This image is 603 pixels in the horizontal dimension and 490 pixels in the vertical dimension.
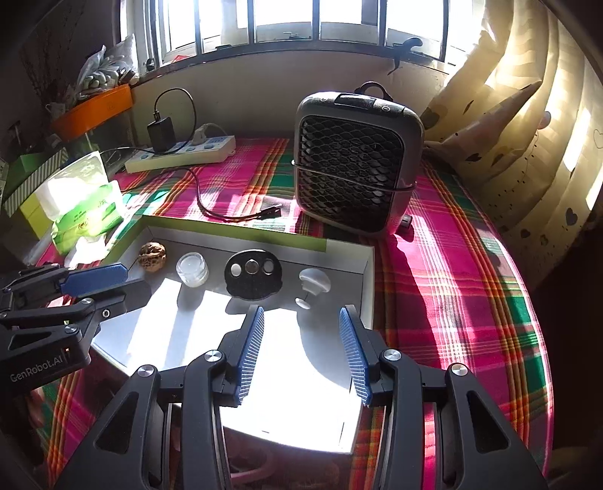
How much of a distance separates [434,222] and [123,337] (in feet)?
1.169

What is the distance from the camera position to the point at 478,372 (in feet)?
0.417

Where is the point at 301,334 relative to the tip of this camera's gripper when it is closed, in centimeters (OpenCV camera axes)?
(0.0, 2.2, 3.3)

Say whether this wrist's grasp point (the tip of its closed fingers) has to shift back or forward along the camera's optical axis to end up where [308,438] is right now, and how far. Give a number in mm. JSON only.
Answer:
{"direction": "back", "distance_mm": 19}

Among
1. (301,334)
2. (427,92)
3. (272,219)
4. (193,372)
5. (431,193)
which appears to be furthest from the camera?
(427,92)

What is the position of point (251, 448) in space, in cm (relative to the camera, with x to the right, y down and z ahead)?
(-2.7, 11.1, 9.5)

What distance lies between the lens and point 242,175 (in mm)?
328

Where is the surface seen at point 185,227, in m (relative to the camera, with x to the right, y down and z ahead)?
(-0.112, -0.025, 0.208)

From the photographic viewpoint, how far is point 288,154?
1.244ft

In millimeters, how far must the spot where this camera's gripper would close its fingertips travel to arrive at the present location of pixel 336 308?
54

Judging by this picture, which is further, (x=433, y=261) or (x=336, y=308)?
(x=433, y=261)

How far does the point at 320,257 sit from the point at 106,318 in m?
0.165

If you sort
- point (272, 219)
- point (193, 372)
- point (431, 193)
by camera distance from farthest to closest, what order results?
point (431, 193), point (272, 219), point (193, 372)

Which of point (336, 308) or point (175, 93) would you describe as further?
point (175, 93)

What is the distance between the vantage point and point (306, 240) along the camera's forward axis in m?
0.185

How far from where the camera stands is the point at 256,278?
0.590 feet

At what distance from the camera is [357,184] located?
0.187 meters

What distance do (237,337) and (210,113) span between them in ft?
1.839

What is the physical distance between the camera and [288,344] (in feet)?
0.514

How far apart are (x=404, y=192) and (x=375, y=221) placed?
3.9 centimetres

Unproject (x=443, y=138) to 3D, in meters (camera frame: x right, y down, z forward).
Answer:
(0.280, -0.221, 0.347)

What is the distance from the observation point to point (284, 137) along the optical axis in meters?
0.445

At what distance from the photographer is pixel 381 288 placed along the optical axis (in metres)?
0.188

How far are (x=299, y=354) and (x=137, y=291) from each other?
4.54 inches

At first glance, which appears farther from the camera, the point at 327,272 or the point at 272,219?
the point at 272,219

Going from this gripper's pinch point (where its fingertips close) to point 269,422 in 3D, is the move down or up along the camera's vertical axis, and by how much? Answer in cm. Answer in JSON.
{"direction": "down", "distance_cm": 7.1}

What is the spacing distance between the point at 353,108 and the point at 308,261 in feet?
0.436
